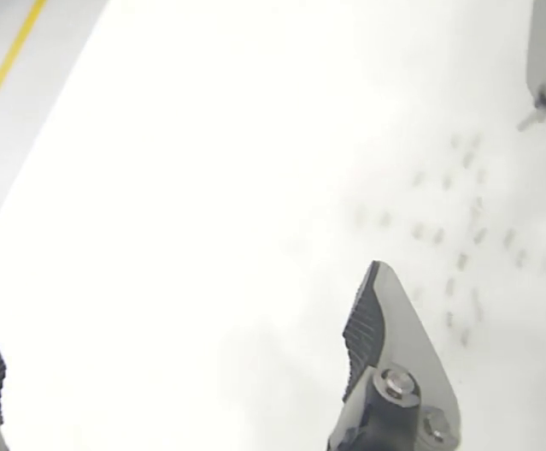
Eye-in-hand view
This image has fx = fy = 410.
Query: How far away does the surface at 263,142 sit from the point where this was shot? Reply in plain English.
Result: About 281 mm.
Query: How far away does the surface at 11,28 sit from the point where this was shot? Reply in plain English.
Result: About 1697 mm.
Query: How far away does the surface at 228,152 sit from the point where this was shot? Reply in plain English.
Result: About 286 mm.
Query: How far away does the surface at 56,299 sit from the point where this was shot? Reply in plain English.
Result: About 291 mm.
